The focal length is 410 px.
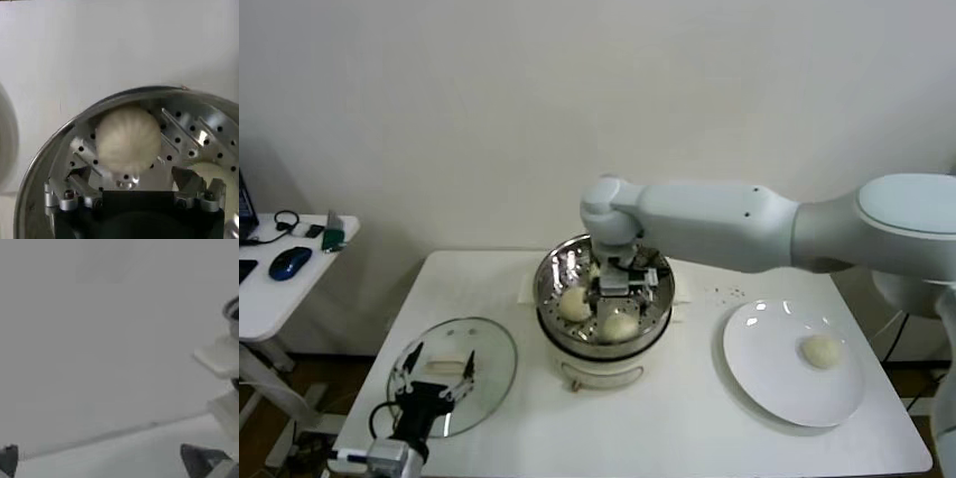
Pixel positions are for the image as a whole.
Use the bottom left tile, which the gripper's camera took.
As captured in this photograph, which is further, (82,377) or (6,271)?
(82,377)

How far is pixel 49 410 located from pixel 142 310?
22.8 cm

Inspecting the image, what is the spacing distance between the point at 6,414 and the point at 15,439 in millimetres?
48

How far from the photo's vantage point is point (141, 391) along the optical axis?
700 mm

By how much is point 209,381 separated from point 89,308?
9.50 inches

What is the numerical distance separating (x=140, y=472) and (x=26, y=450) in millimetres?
226

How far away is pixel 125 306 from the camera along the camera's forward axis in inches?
25.89

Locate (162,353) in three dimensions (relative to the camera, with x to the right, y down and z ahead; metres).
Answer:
(0.070, -0.008, 0.687)

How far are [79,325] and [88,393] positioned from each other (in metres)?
0.12

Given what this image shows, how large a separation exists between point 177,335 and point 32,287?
9.73 inches

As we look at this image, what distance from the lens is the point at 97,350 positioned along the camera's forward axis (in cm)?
67.0

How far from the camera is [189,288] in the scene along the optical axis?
665mm

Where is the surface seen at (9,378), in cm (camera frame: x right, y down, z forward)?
(-18.4, 3.3, 66.1)

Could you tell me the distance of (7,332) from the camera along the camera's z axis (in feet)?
2.10

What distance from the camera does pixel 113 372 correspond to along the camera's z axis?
2.242ft

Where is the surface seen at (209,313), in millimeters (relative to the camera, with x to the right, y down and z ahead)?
(145, -73, 681)

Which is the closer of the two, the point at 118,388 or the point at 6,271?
the point at 6,271

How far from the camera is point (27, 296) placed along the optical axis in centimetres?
63.1

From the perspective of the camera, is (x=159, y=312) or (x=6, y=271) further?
(x=159, y=312)

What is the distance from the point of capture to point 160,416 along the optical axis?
0.72 m

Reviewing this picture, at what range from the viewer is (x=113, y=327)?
0.66m
